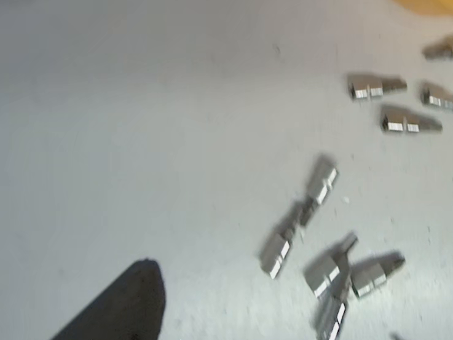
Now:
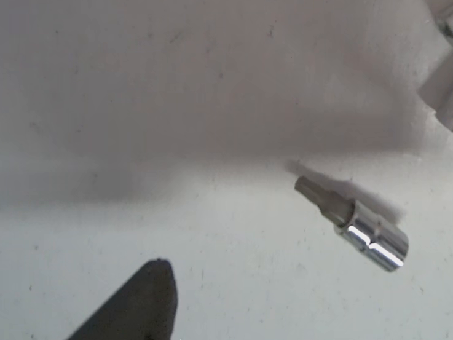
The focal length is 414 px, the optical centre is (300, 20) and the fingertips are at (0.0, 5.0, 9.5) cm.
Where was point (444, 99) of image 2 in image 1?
[318, 325]
